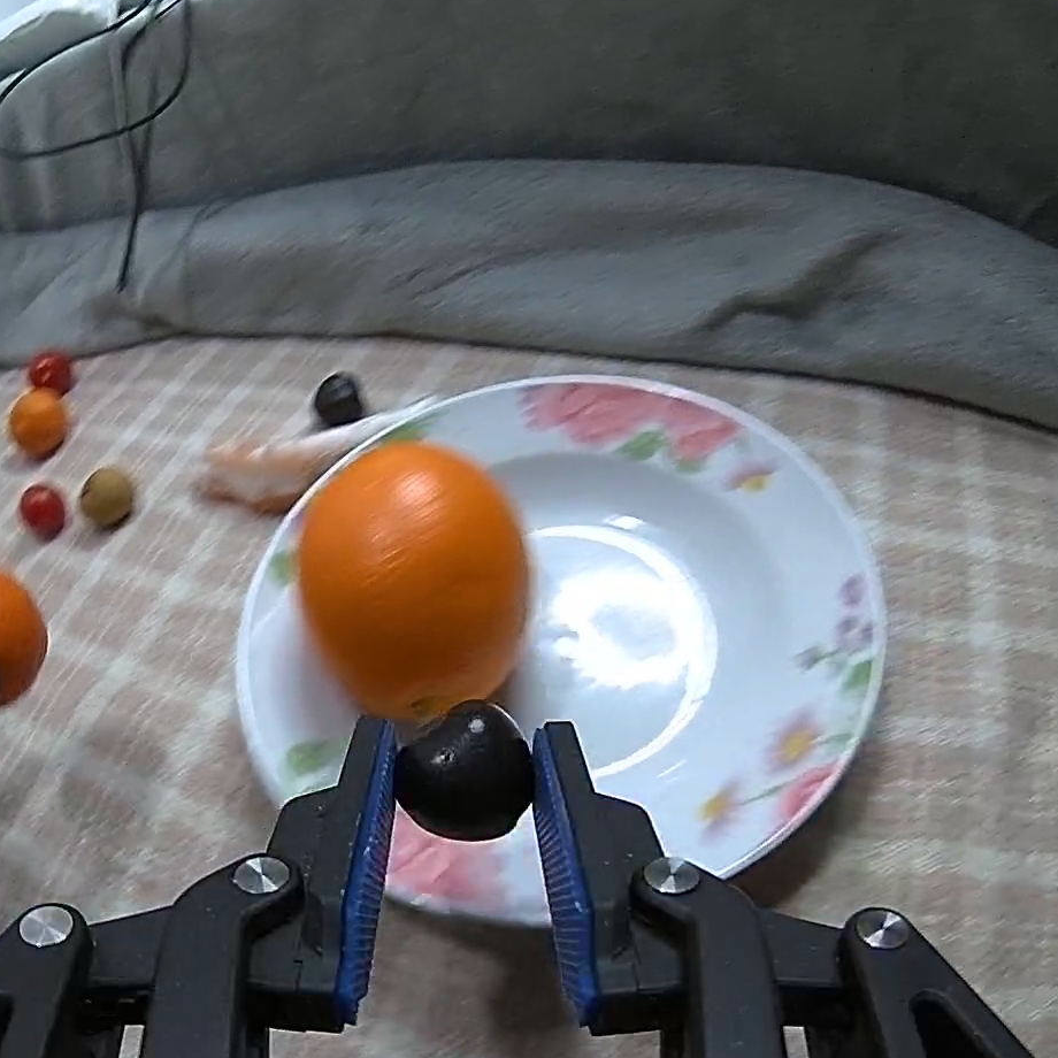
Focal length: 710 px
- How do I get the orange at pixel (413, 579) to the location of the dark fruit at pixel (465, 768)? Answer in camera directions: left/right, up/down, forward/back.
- right by 1.1 centimetres / down by 2.9 centimetres / back by 4.9 centimetres
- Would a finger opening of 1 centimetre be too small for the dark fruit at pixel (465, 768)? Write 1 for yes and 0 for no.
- 1
